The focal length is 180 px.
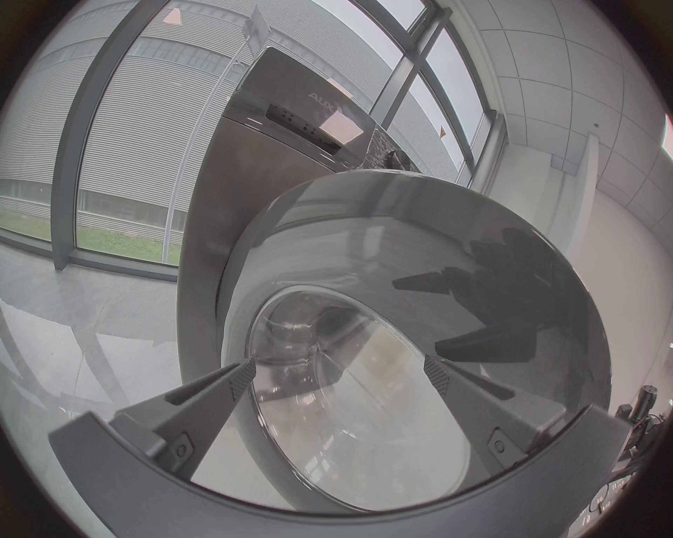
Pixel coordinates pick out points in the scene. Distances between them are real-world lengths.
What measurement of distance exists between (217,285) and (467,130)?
259.4 centimetres

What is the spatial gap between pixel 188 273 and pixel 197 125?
83.8 centimetres

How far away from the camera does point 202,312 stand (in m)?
0.268

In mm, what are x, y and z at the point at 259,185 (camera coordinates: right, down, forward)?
(-105, -115, 226)

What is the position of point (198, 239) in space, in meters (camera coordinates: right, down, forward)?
(-0.194, -0.041, 0.217)

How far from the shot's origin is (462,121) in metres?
1.332

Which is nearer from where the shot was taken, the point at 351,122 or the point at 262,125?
the point at 262,125

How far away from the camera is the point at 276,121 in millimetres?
190

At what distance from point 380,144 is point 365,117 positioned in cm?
5.4

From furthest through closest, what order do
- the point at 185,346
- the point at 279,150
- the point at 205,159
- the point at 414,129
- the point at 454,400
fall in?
the point at 414,129
the point at 185,346
the point at 279,150
the point at 205,159
the point at 454,400

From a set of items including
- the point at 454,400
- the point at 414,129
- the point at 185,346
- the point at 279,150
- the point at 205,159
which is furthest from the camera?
the point at 414,129

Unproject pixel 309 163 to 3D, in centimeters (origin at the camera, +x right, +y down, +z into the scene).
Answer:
(-3.8, -15.4, 24.3)

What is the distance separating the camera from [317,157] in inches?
9.54

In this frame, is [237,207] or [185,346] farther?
[185,346]

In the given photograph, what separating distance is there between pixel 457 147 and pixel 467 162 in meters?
0.351

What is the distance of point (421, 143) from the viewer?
124.9 cm

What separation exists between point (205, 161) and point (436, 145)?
1.913 metres

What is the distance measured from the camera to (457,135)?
4.621 feet

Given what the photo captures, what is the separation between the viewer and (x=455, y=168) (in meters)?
1.687

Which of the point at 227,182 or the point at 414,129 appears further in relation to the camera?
the point at 414,129

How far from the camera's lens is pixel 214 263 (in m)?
0.245

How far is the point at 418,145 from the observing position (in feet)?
4.080

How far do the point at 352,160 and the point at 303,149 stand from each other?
0.277 ft
